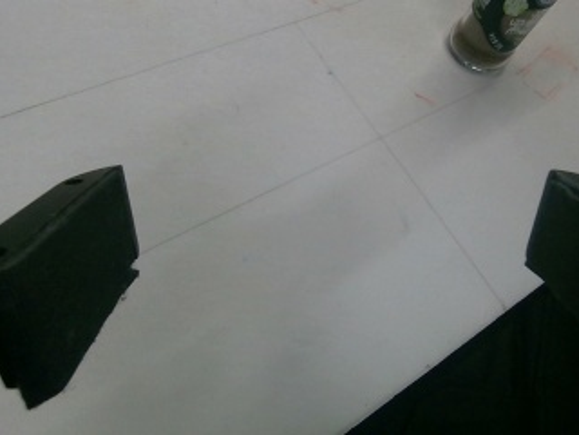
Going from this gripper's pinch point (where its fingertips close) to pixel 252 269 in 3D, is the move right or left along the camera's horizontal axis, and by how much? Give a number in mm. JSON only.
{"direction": "left", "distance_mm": 26}

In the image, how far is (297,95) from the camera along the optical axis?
0.216 meters

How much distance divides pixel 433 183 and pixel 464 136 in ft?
0.128

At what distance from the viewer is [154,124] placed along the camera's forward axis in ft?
0.650

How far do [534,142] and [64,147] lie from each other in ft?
0.828

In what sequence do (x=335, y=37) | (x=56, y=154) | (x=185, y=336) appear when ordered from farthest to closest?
(x=335, y=37)
(x=56, y=154)
(x=185, y=336)

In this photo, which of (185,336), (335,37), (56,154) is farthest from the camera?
(335,37)

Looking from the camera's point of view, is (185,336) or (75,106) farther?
(75,106)

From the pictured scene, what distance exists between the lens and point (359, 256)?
184 millimetres

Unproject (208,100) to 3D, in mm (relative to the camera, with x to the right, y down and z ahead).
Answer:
(-42, -61, 207)

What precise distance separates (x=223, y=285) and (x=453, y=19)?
22.8cm

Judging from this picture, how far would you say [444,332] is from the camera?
175mm

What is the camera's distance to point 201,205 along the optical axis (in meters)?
0.184

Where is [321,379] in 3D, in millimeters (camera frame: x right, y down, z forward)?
(13, 67, 161)

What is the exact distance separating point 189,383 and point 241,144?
112mm

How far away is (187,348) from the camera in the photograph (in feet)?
0.525

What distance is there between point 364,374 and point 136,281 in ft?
0.340

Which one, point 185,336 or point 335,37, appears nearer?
point 185,336

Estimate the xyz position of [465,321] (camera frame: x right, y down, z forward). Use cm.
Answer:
(8.2, 4.8, 17.9)

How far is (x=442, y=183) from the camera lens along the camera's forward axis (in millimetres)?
205

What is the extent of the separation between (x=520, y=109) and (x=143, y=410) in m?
0.253

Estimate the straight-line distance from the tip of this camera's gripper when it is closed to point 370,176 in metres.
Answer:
0.100

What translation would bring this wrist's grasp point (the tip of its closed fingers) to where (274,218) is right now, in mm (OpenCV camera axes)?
(-17, 5, 79)

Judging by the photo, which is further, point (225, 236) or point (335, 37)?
point (335, 37)

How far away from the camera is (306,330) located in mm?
168

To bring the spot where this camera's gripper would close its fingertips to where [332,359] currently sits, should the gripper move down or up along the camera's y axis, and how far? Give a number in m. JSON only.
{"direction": "down", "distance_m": 0.065}

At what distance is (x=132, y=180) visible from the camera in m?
0.185
